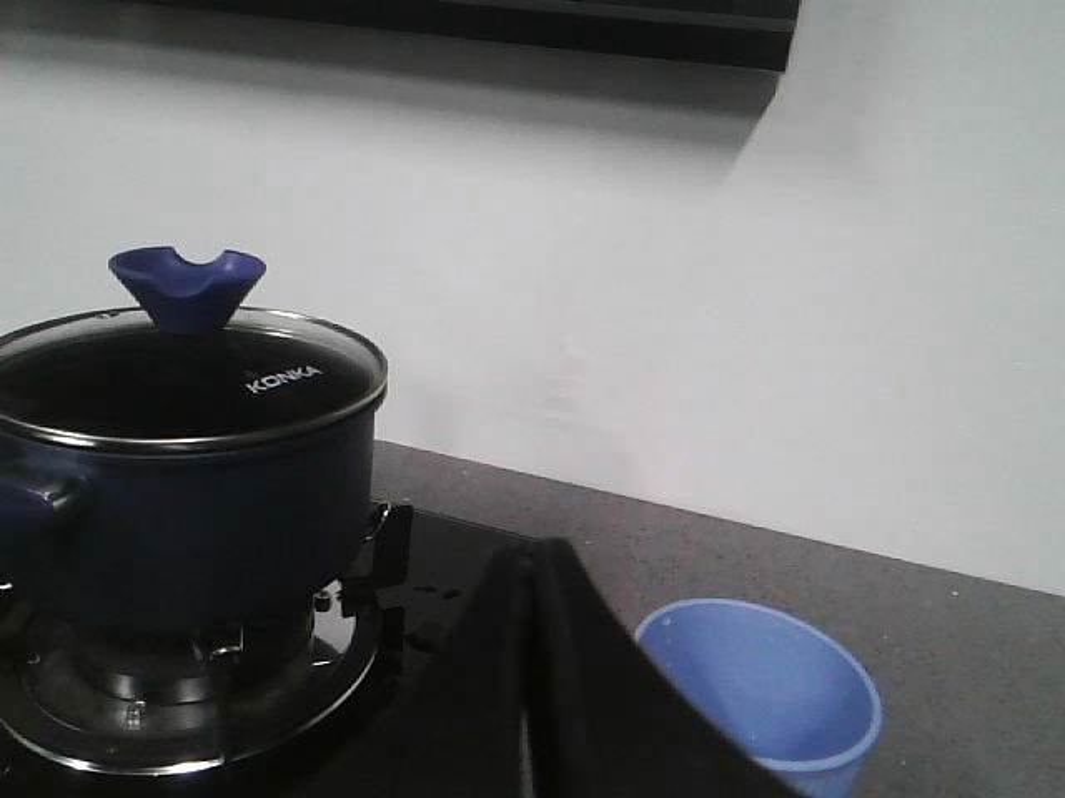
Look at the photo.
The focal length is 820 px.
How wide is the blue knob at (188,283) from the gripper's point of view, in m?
0.032 m.

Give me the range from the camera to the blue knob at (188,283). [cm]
34.3 cm.

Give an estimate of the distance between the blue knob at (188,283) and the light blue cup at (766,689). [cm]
28.3 cm.

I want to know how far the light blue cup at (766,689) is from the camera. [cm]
31.6 cm.

